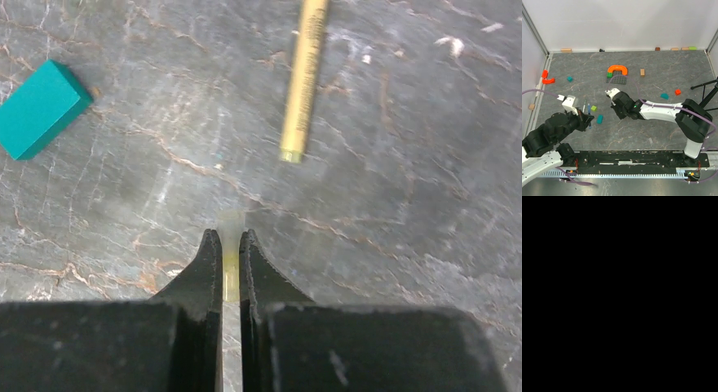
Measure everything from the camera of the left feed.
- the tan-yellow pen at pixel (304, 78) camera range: 17 centimeters
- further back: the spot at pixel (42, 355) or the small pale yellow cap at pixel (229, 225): The small pale yellow cap at pixel (229, 225)
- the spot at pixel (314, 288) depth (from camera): 19 centimeters
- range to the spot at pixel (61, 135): 18 centimeters
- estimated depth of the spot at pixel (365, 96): 18 centimeters
